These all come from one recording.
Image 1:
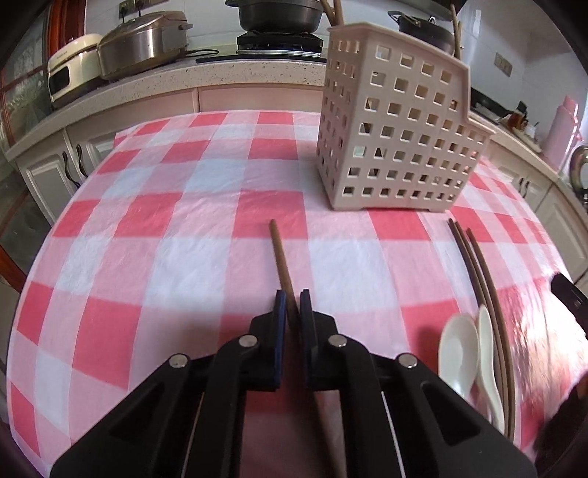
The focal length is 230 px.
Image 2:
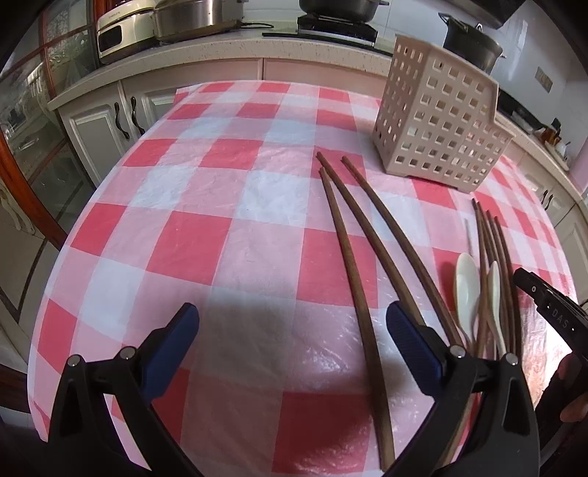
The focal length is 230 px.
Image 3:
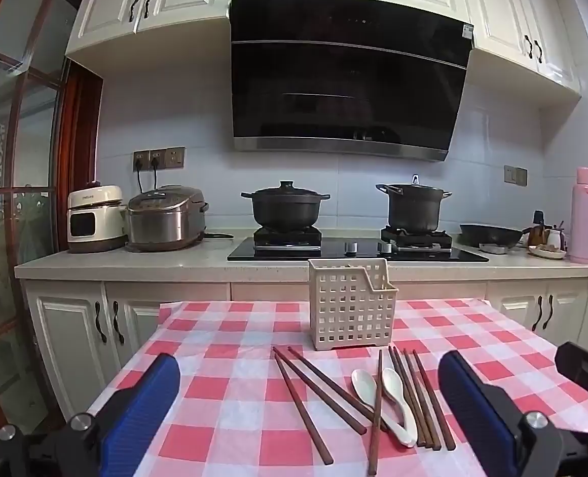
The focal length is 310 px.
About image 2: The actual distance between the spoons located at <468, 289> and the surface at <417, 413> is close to 102 millimetres.
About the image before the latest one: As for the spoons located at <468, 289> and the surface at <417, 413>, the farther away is the spoons located at <468, 289>.
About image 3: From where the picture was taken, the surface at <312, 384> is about 404 millimetres away.
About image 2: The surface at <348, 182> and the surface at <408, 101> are 101 millimetres apart.
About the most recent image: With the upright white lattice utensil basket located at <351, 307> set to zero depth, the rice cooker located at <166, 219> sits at 452 millimetres.
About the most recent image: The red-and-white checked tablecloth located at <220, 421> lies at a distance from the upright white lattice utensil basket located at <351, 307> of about 287 millimetres.
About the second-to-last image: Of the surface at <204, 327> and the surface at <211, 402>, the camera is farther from the surface at <204, 327>.
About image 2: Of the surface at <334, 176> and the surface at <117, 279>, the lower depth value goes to the surface at <117, 279>.
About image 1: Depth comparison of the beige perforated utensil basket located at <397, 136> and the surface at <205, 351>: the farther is the beige perforated utensil basket located at <397, 136>.
